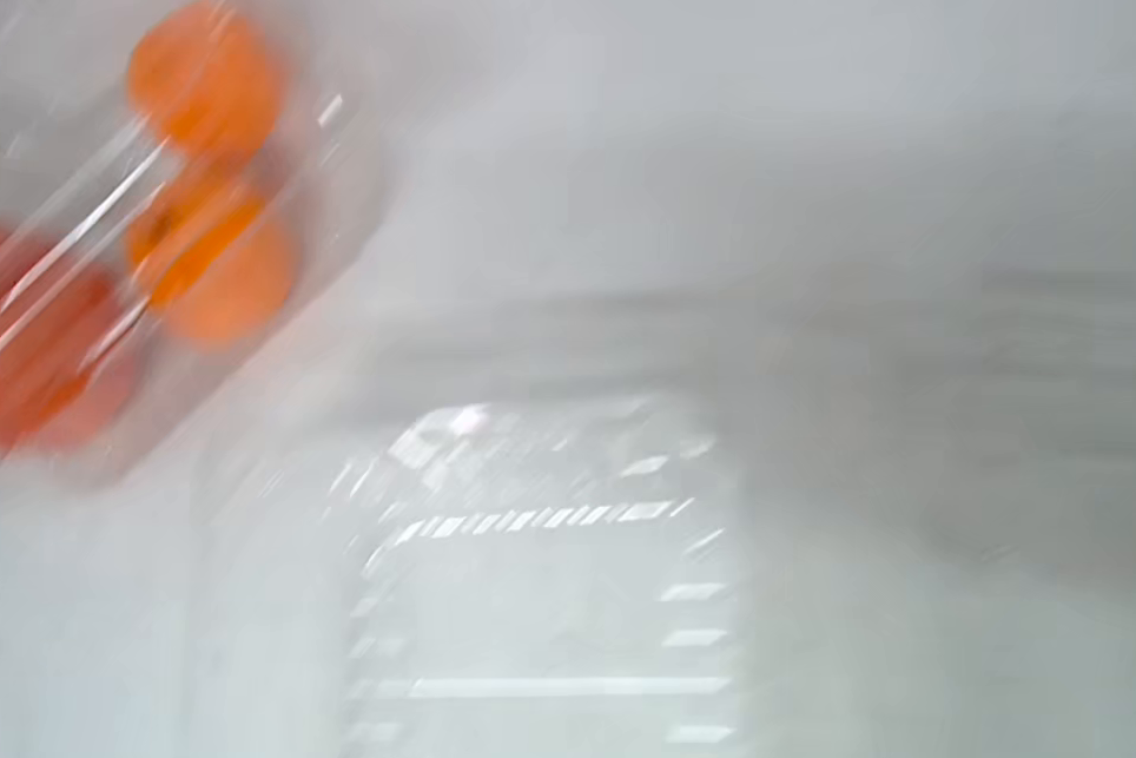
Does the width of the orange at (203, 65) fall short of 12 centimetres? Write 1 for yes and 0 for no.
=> 1
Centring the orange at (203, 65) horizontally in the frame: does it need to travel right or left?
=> right
